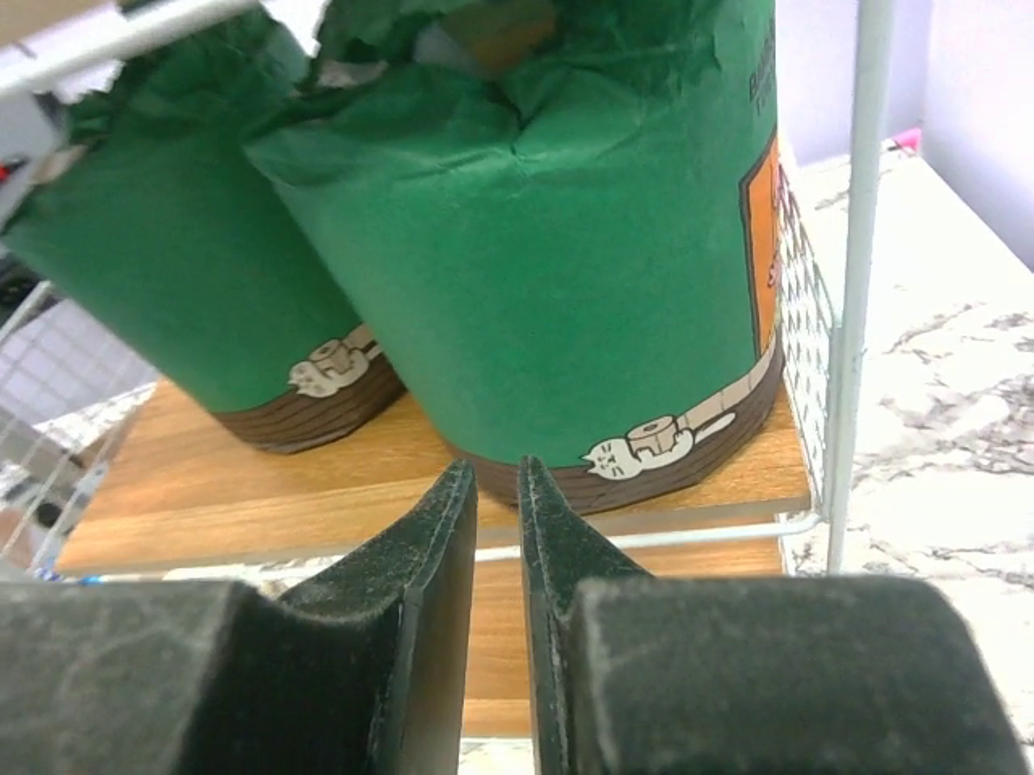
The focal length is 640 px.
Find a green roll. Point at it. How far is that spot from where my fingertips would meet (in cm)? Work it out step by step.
Where the fingertips would meet: at (495, 475), depth ≈ 14.9 cm
Green roll: at (546, 233), depth ≈ 11.9 cm
Ahead = object depth − fingertip depth = 11.9 − 14.9 = -3.0 cm
Right of the fingertips ≈ 1.1 cm
Down from the fingertips ≈ -4.9 cm
Distance = √(ahead² + right² + down²) = √((-3.0)² + 1.1² + (-4.9)²) = 5.8 cm
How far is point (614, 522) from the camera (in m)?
0.185
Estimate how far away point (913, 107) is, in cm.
59.1
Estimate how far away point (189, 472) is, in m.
0.264
